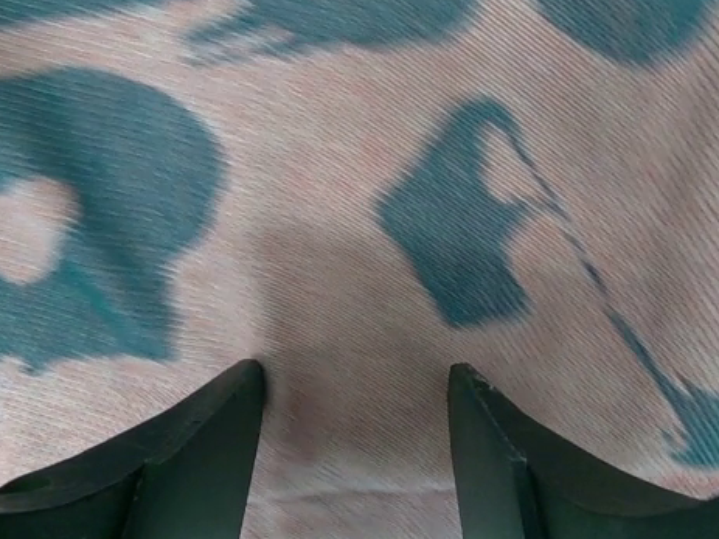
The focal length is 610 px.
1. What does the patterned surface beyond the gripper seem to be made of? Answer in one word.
Fabric
2. Checking: how far is the pillowcase @ (331, 117) from the point at (182, 263)? Round it.
5 cm
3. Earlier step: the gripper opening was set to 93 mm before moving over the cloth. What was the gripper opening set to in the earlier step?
The gripper opening was set to 93 mm.
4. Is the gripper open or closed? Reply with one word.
Open
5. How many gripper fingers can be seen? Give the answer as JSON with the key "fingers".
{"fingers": 2}
